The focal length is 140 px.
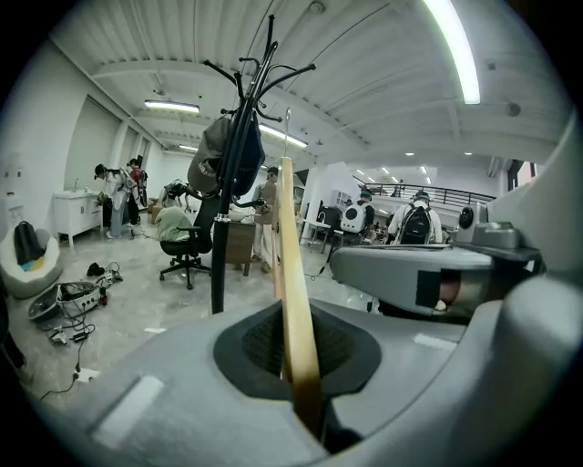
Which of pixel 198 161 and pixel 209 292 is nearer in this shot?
pixel 198 161

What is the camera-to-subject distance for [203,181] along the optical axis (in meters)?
0.423

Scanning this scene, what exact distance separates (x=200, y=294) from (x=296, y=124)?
3.645 metres

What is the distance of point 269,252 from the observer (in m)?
2.284

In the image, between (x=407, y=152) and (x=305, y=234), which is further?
(x=305, y=234)

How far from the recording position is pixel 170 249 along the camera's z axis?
122.1 cm

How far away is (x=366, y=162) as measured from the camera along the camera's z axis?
3642mm

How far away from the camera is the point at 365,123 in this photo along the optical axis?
6.820 ft

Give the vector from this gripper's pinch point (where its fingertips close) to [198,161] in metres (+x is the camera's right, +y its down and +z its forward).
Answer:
(-0.328, -0.295, 0.276)

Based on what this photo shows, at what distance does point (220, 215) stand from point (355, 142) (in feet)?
11.157

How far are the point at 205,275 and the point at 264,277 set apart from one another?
0.854m

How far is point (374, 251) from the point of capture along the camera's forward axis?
81mm

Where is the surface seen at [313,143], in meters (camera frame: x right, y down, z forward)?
(0.601, -2.466, 3.405)

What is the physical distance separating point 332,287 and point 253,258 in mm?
1485

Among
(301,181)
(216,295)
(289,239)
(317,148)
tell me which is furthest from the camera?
(301,181)

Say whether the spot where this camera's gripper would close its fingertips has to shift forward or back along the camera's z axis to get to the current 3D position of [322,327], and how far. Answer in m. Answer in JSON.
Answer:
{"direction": "back", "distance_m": 0.041}

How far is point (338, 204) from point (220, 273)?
4889mm

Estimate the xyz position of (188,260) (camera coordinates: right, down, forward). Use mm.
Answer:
(-1357, 363, 1533)

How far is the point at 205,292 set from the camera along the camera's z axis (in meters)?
1.364

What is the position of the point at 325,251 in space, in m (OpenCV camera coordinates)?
(1.008, 0.561, 4.044)

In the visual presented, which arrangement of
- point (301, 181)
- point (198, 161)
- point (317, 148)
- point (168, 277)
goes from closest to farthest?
point (198, 161)
point (168, 277)
point (317, 148)
point (301, 181)

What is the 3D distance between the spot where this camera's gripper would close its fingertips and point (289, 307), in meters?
0.034

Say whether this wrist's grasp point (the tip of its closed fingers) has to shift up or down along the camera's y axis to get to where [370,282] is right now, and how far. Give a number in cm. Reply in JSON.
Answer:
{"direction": "up", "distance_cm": 2.1}

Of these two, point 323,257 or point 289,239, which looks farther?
point 323,257

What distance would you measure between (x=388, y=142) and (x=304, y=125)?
1.940 meters

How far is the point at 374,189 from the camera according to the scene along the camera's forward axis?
15.138 ft

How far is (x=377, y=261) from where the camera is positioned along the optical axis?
7.5 centimetres
